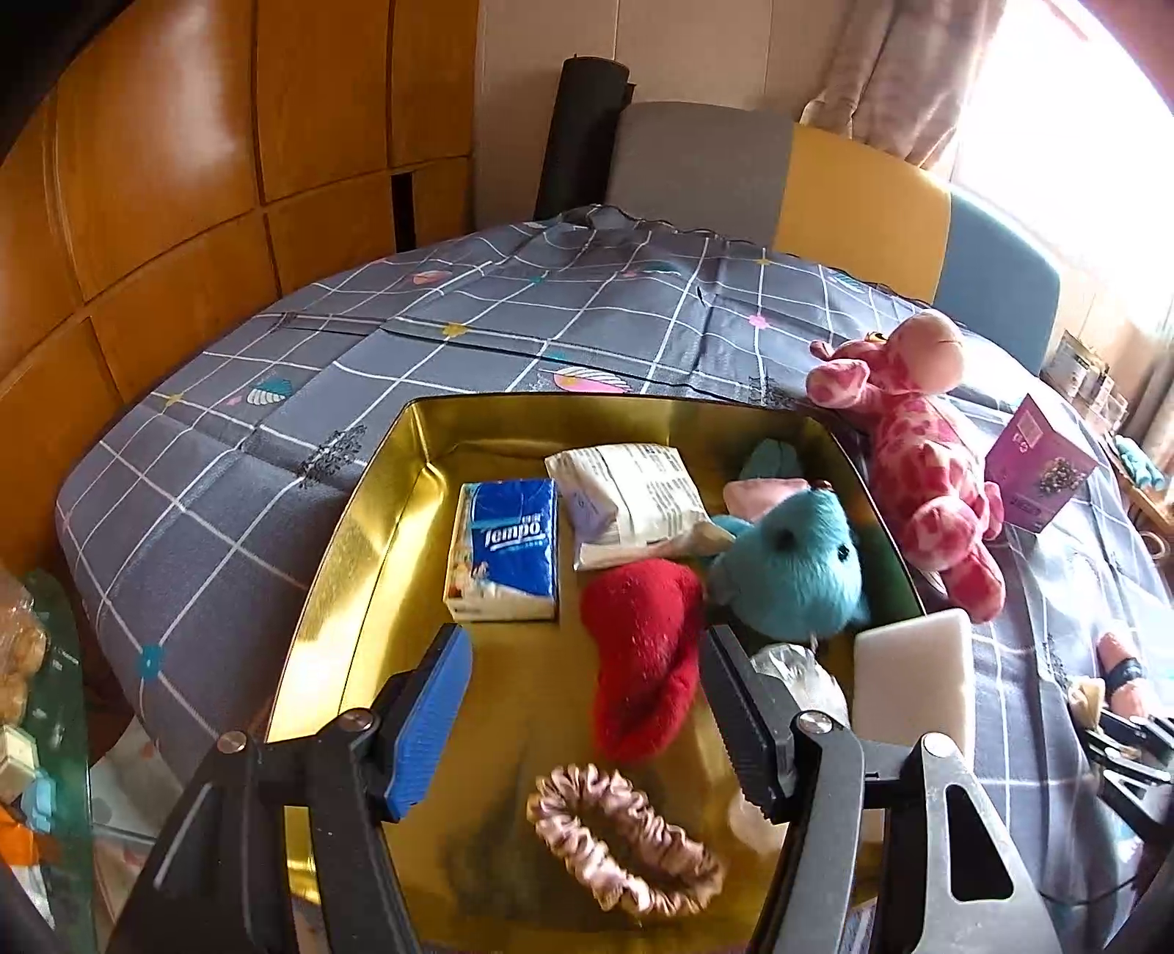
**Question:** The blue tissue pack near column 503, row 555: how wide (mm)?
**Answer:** 53 millimetres.

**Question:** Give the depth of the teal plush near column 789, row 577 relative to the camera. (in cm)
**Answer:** 17.7 centimetres.

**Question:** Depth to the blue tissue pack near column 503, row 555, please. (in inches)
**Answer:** 8.3 inches.

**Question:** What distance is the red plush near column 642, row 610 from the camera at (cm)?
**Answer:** 18.3 centimetres.

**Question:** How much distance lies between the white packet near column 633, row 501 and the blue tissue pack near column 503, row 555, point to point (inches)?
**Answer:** 2.8 inches.

